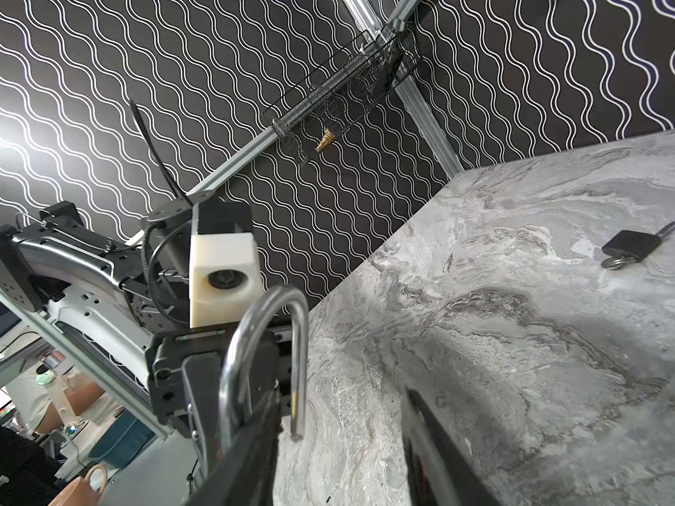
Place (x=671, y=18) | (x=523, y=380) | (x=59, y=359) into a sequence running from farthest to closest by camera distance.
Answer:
(x=59, y=359), (x=671, y=18), (x=523, y=380)

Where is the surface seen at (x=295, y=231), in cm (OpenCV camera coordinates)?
(-11.4, -5.7, 77.0)

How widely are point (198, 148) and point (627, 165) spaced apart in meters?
0.801

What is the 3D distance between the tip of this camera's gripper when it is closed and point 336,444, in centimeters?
30.5

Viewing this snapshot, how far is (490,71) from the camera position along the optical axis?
22.82 inches

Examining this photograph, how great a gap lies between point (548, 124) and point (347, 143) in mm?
453

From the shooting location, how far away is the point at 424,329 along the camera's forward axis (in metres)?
0.399

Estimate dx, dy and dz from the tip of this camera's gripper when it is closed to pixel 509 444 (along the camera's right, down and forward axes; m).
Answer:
(0.139, 0.096, 0.135)

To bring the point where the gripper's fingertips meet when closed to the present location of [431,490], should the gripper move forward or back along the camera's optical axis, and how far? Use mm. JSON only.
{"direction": "back", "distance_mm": 24}

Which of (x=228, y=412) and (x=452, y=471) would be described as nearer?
(x=452, y=471)

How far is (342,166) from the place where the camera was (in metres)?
0.781

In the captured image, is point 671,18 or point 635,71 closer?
point 671,18

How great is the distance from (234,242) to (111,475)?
988mm

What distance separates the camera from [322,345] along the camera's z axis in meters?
0.556

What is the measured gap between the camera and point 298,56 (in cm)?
71.4

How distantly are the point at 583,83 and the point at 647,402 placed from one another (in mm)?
485

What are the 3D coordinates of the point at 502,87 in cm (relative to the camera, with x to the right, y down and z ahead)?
(34.4, -32.5, 57.9)

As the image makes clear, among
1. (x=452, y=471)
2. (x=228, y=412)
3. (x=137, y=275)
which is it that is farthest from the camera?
(x=137, y=275)

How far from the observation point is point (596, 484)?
0.184 m

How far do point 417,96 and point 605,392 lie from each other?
30.12 inches

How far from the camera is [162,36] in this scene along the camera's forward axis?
0.632 meters

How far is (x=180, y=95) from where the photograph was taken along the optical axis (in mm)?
658

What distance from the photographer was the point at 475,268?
0.425 metres

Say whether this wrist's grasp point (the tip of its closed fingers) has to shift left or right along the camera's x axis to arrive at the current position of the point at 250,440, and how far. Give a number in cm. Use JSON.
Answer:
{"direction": "left", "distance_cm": 2.2}

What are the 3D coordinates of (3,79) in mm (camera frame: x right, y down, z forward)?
(-686, -335, 575)

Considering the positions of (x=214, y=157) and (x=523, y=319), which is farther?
(x=214, y=157)

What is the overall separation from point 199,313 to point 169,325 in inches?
4.80
